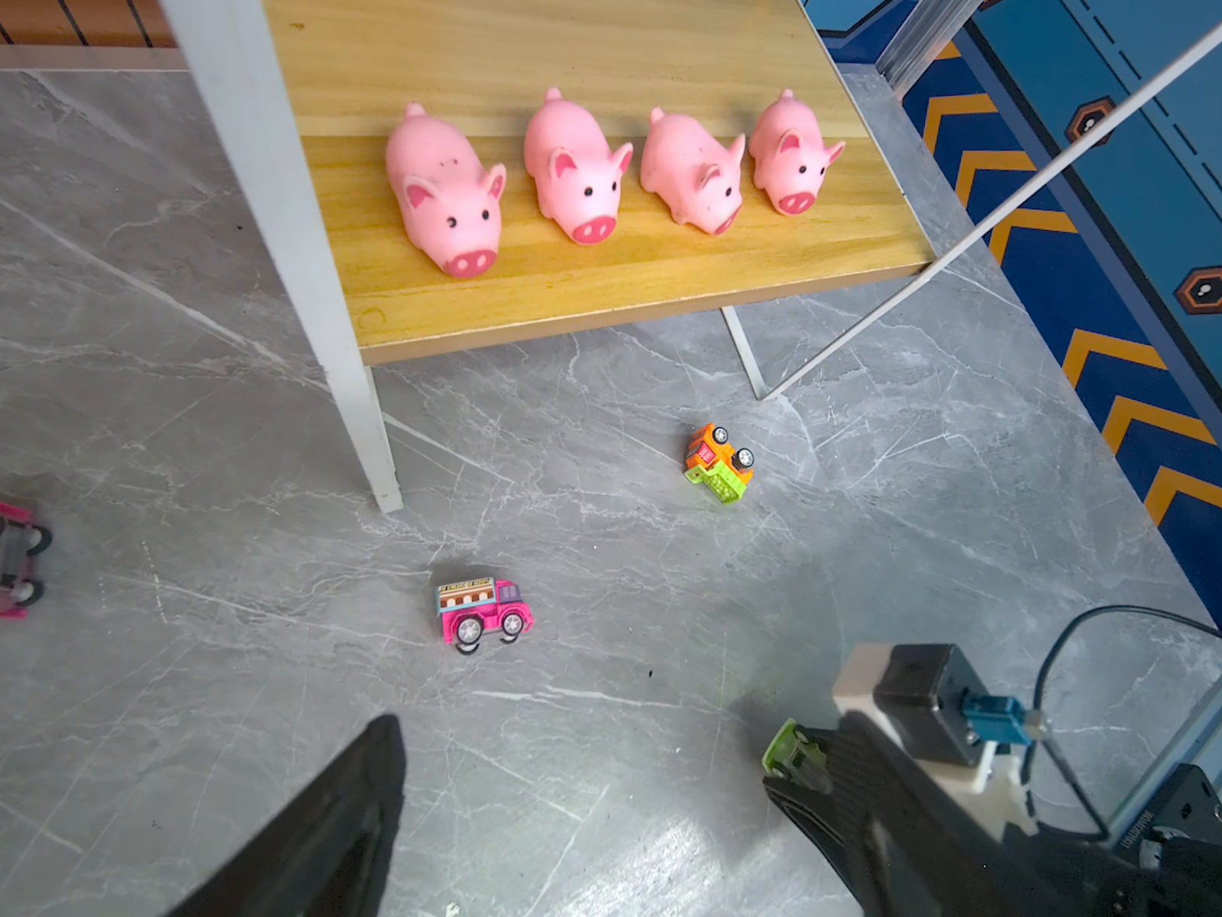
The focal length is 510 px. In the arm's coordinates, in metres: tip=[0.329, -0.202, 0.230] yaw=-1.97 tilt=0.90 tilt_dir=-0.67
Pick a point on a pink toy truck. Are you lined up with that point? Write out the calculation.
Pink toy truck: at (481, 606)
Going straight down, the gripper lands at: (493, 701)
Gap right in the picture ≈ -0.013 m
Gap up in the picture ≈ 0.044 m
Picture right, in the arm's axes = (cos(yaw), sin(yaw)) = (cos(-1.97), sin(-1.97)) = (-0.389, -0.921)
Picture up, in the arm's axes = (-sin(yaw), cos(yaw)) = (0.921, -0.389)
Move = gap right × picture right + gap up × picture up = -0.013 × (-0.389, -0.921) + 0.044 × (0.921, -0.389) = (0.046, -0.005) m
Target = tip + move = (0.329, -0.202) + (0.046, -0.005) = (0.375, -0.207) m
Distance to move = √(0.046² + (-0.005)²) = 0.046 m
Lined up (within 0.02 m)? 0.046 ≥ 0.02, so no
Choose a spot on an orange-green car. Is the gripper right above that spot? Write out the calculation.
Orange-green car: at (720, 466)
Going straight down, the gripper lands at: (493, 701)
Gap right in the picture ≈ 0.136 m
Gap up in the picture ≈ 0.135 m
Picture right, in the arm's axes = (cos(yaw), sin(yaw)) = (cos(-1.97), sin(-1.97)) = (-0.389, -0.921)
Picture up, in the arm's axes = (-sin(yaw), cos(yaw)) = (0.921, -0.389)
Move = gap right × picture right + gap up × picture up = 0.136 × (-0.389, -0.921) + 0.135 × (0.921, -0.389) = (0.071, -0.178) m
Target = tip + move = (0.329, -0.202) + (0.071, -0.178) = (0.400, -0.380) m
Distance to move = √(0.071² + (-0.178)²) = 0.192 m
Lined up (within 0.02 m)? 0.192 ≥ 0.02, so no
